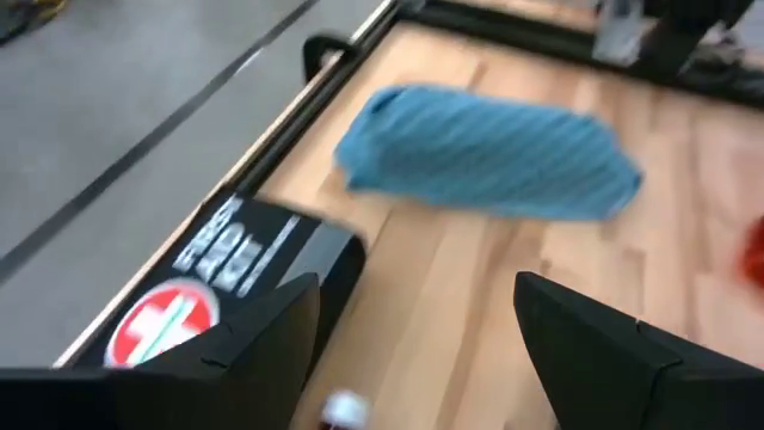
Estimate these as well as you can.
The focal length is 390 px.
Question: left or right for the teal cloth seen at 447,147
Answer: right

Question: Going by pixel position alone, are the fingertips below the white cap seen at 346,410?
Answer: no

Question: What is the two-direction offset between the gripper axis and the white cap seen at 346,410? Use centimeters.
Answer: 3.5 left, 14.5 down

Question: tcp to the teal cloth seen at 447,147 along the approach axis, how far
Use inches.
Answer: 9.9

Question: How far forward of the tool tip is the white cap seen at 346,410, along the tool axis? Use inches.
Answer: 3.7

